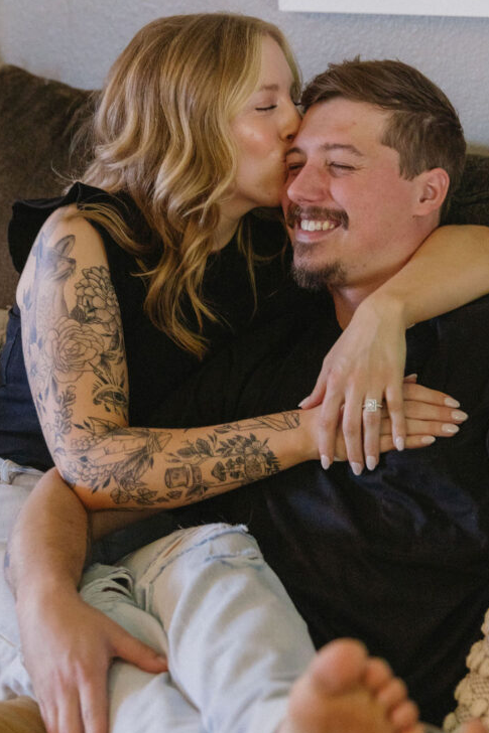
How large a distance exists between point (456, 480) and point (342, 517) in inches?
6.5

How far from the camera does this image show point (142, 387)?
1546mm

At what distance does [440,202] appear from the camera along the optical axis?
1.57 meters

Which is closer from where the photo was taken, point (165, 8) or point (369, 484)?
point (369, 484)

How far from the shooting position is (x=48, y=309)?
141 cm

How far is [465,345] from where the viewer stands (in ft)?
4.53

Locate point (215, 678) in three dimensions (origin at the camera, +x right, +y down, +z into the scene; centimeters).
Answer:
(-3, 35, 108)

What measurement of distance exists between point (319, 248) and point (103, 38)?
1.14m

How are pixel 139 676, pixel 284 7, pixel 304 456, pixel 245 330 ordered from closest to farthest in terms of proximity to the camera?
1. pixel 139 676
2. pixel 304 456
3. pixel 245 330
4. pixel 284 7

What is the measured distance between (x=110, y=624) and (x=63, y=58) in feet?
5.51

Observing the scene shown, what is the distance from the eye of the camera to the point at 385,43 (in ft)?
6.32

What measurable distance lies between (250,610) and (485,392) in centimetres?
45

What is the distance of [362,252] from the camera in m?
1.54

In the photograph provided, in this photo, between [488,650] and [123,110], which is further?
[123,110]

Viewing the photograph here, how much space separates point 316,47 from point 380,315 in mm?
880

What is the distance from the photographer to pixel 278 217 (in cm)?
175

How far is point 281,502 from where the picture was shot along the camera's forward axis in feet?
4.61

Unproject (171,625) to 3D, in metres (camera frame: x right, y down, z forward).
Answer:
(-0.09, 0.32, 1.19)

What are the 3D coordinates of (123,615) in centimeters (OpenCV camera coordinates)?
(-16, 34, 129)

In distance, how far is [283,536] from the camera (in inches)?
54.0

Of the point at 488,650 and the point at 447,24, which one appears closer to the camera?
the point at 488,650

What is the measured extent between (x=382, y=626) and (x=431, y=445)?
0.25m

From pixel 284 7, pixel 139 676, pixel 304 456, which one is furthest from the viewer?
pixel 284 7
